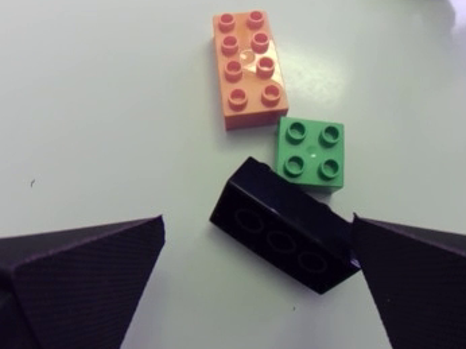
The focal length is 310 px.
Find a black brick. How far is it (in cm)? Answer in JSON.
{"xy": [283, 243], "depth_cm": 12.0}
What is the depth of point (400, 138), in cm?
16.3
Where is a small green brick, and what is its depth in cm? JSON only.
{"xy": [311, 150], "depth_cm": 13.8}
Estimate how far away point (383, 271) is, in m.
0.084
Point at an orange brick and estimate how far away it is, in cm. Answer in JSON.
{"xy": [249, 68], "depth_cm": 15.2}
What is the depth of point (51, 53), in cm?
17.2
